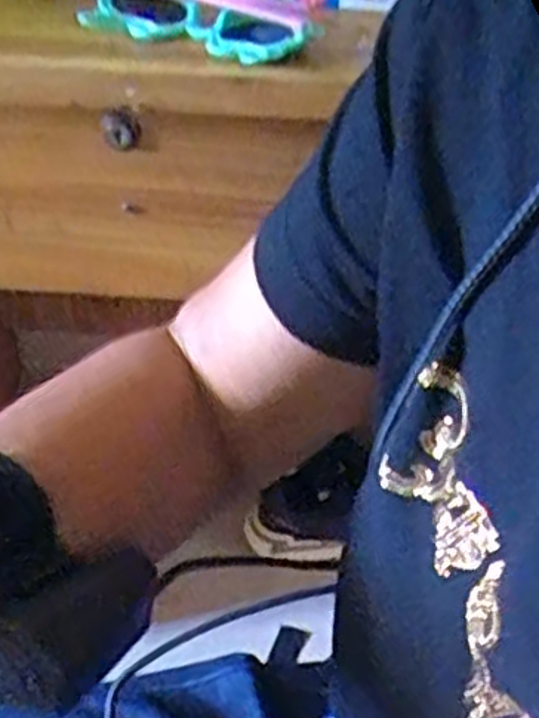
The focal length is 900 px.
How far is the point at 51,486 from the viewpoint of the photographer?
0.326 meters

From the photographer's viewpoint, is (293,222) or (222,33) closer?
(293,222)

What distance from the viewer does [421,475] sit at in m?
0.294

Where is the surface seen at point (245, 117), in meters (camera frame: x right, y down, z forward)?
(-0.013, -0.130, 0.512)

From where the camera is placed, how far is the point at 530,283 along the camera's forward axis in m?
0.265

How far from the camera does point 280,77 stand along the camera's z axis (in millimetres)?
486

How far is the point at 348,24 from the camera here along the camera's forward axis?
536 mm

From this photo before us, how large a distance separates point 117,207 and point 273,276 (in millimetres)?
248

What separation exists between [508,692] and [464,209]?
5.67 inches

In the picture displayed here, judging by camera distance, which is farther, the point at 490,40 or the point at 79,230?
the point at 79,230

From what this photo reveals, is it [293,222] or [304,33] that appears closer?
[293,222]

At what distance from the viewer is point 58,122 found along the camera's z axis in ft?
1.744

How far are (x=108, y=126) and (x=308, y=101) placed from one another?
4.63 inches

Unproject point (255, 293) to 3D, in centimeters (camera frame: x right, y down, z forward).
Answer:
(-0.5, -2.5, 35.6)

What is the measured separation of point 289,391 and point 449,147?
0.121m

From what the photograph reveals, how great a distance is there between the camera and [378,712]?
0.300m

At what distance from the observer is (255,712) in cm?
46.9

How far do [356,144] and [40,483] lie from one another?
0.531ft

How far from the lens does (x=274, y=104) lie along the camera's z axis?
50.2cm

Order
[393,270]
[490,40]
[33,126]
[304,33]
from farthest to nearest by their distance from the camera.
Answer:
[33,126] → [304,33] → [393,270] → [490,40]

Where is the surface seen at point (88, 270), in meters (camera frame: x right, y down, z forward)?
(-0.117, -0.057, 0.598)

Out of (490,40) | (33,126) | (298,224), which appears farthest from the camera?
(33,126)

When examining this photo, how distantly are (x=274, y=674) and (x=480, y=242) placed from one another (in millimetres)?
314
